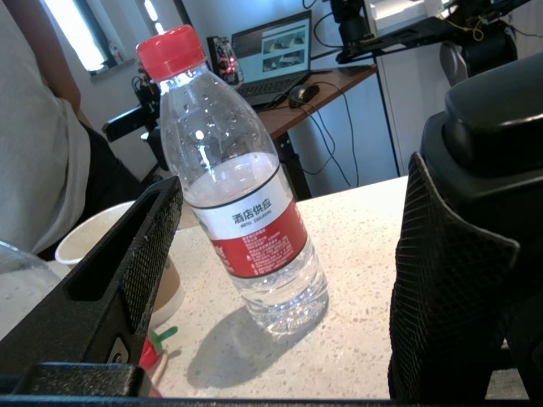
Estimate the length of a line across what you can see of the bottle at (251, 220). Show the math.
True size ≈ 20.9 cm
Opposite edges: (164, 33), (302, 328)
Apparent size = √((302 − 164)² + (328 − 33)²) = 326 px
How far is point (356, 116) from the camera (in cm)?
155.2
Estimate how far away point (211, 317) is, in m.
0.311
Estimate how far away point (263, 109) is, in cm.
99.6
